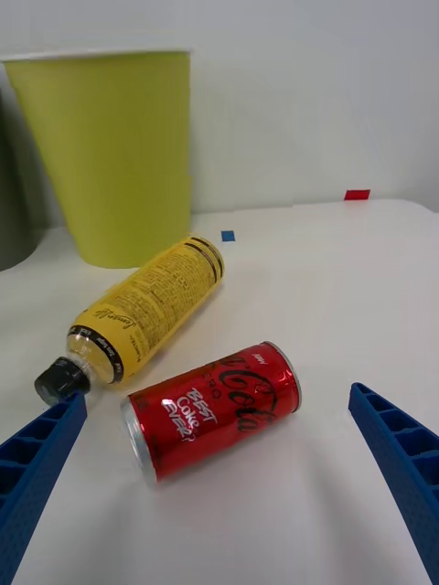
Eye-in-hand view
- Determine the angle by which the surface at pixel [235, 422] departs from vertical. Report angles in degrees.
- 16°
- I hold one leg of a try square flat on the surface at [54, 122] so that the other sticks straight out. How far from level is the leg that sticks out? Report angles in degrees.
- 10°
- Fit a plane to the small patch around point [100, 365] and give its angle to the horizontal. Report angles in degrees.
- 79°
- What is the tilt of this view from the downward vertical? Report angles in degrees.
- 57°
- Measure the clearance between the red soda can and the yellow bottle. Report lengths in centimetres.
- 4.8 centimetres
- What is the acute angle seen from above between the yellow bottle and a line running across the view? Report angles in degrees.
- 59°
